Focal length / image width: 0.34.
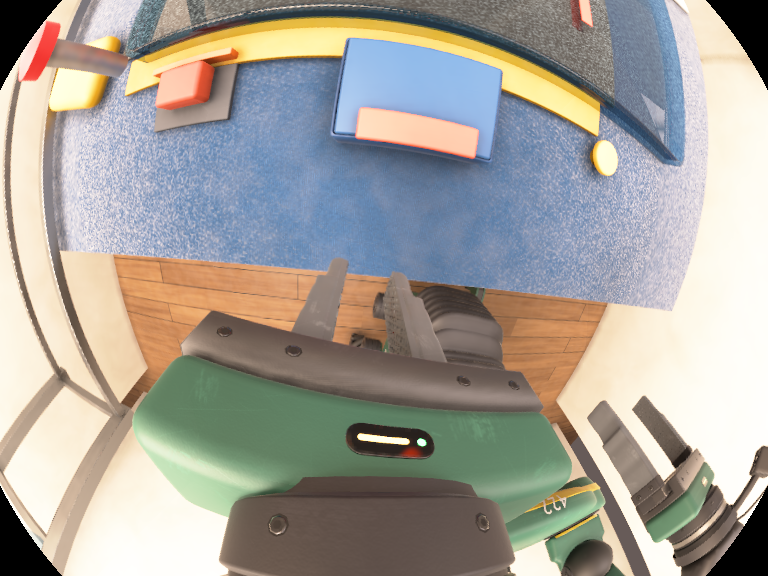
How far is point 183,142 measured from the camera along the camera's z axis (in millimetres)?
228

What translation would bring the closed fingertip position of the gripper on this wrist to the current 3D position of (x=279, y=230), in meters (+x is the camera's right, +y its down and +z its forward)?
(-0.113, -0.064, 0.105)

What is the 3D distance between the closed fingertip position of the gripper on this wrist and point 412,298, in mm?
49

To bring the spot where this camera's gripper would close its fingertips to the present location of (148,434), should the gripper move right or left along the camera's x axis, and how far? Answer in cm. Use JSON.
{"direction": "left", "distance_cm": 3.2}

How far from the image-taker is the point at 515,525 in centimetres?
19.8

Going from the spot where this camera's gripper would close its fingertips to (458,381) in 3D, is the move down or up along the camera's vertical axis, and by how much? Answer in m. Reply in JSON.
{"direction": "down", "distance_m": 0.033}

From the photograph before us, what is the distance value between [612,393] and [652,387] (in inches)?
12.28

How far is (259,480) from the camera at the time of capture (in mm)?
33

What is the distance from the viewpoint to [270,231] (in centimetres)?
29.0

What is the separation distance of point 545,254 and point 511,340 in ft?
3.72

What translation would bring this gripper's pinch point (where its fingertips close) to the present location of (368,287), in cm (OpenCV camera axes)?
(-5.4, 0.3, 93.1)

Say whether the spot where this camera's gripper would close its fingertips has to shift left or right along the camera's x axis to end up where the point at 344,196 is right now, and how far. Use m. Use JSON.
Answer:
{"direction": "left", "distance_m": 0.032}

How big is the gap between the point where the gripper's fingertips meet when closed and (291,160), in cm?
18.2

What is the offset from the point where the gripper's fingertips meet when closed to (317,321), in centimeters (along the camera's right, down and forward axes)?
(-1.4, 1.8, -8.6)

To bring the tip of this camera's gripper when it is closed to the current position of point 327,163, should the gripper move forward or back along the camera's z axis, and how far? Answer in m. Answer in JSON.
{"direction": "forward", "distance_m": 0.077}

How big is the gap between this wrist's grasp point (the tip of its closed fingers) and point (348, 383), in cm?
12.8

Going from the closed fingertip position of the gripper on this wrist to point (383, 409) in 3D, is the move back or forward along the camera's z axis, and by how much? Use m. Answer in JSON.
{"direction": "back", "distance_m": 0.130}

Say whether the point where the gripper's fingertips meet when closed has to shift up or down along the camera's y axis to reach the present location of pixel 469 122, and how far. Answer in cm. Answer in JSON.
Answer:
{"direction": "up", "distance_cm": 15.2}

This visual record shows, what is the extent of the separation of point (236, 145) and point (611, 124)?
0.54 m

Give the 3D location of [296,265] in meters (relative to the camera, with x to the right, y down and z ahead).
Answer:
(-0.109, -0.028, 0.310)
